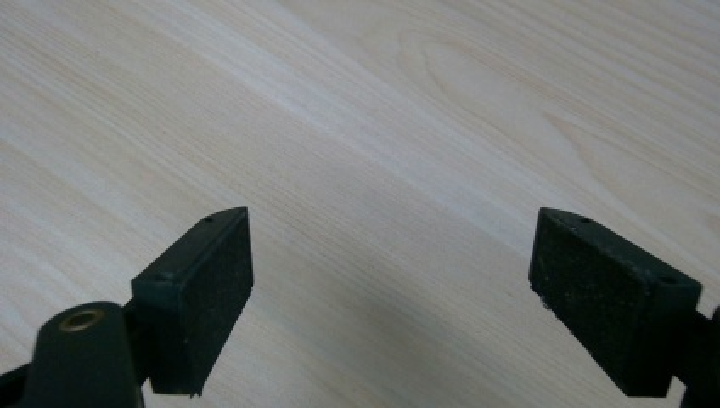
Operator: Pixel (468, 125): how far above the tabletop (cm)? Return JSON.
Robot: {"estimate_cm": 0.0}
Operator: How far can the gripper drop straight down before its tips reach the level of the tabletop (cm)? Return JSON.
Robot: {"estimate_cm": 4.6}
